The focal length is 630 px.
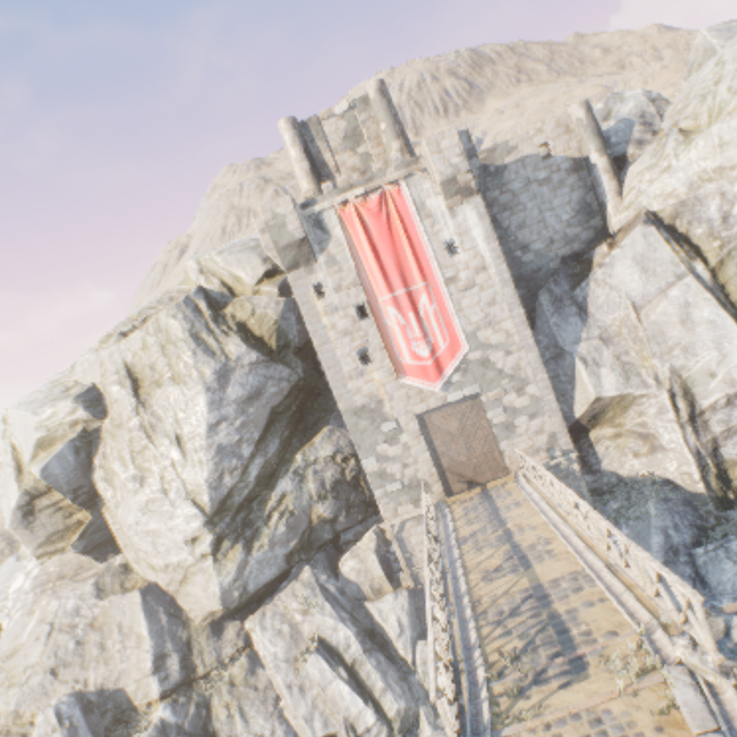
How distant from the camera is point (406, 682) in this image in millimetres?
25299

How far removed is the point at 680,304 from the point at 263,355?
18255mm

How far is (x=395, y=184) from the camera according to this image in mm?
27790

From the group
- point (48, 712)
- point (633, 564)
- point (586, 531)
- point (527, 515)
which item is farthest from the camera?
point (48, 712)

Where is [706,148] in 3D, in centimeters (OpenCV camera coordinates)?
(1421, -912, 2655)

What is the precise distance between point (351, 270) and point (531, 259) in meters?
8.86

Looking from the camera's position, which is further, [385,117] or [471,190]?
[385,117]

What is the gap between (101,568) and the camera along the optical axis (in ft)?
105

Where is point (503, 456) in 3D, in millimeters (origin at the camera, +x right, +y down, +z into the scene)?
(6035, 3946, 27436)

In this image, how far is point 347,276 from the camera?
28.0 meters

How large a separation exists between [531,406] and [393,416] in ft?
20.0

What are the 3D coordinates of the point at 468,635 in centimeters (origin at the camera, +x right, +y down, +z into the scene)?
(223, 596, 1346)

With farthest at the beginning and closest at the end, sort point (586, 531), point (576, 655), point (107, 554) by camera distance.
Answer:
point (107, 554) → point (586, 531) → point (576, 655)

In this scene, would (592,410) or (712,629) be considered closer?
(712,629)

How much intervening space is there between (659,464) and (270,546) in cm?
1716

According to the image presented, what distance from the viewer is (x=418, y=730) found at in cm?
2466

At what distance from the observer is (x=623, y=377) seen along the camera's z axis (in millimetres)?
26567

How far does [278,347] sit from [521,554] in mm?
16689

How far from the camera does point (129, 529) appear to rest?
97.7 feet

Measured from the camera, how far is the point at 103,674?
91.4ft

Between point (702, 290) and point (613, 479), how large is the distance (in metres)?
8.64

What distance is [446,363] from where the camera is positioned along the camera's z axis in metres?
27.5
